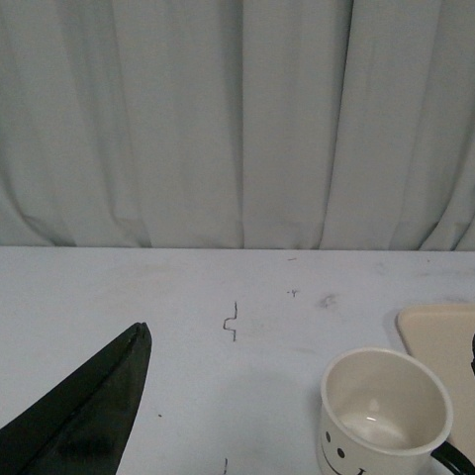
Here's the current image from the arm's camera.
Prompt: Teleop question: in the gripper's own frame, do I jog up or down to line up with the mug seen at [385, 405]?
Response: down

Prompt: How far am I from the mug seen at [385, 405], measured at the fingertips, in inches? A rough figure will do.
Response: roughly 12 inches

